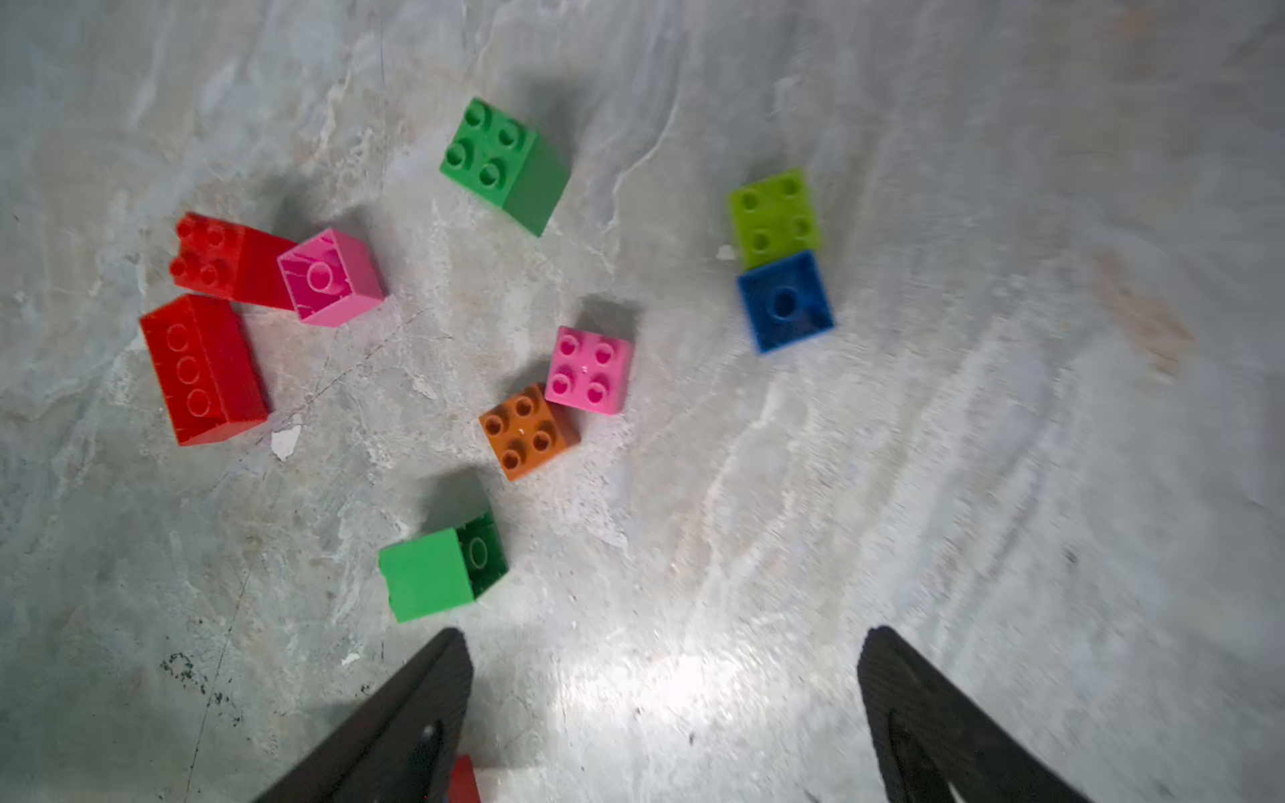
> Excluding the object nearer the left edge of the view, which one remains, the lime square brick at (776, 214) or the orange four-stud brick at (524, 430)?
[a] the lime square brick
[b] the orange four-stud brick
a
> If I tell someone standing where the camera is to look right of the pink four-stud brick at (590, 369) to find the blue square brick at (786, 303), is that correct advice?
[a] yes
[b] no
a
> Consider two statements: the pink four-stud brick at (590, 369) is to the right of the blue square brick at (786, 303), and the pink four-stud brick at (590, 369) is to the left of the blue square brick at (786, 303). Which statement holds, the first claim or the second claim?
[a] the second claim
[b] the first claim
a
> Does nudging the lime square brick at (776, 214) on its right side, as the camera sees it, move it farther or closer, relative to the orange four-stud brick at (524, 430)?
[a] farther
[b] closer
b
